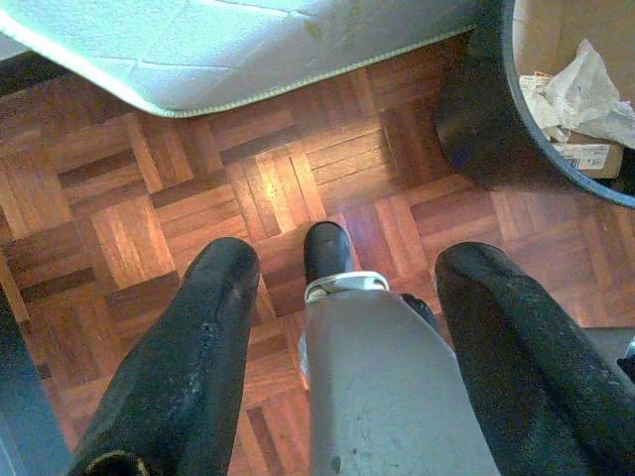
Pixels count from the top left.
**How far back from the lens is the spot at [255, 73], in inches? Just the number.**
19.0

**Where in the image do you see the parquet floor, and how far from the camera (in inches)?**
[140, 219], 24.6 in

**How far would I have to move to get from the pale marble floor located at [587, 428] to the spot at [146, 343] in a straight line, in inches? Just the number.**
not in view

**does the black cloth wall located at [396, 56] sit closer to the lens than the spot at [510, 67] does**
no black cloth wall in this image

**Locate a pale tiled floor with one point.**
not in view

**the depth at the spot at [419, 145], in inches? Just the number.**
24.2

